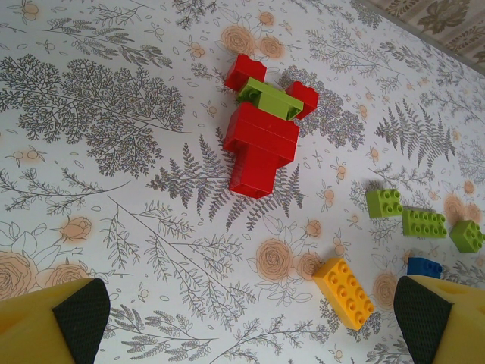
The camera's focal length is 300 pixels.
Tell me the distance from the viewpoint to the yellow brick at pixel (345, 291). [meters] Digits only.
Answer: 0.286
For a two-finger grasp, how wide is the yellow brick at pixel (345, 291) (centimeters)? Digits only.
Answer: 3.6
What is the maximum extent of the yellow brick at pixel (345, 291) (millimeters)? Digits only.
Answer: 67
